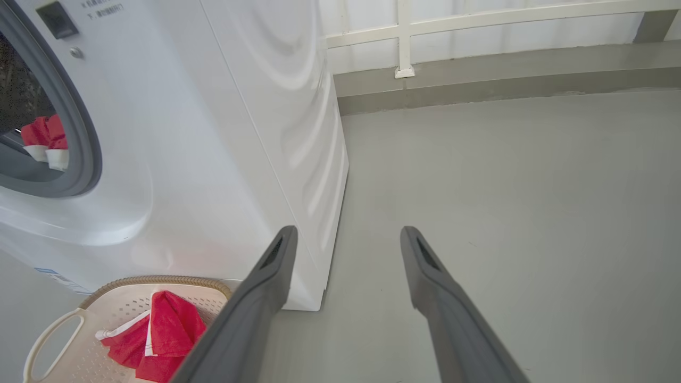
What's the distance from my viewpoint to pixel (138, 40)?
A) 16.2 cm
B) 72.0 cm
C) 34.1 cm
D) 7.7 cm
A
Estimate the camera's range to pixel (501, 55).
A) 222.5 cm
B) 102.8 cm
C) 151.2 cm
B
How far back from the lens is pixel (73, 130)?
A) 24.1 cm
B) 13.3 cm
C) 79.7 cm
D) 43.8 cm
A
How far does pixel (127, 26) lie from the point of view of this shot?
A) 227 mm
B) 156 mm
B
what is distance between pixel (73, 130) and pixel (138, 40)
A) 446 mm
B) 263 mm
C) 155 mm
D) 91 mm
C
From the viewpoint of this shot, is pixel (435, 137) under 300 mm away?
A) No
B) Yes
A
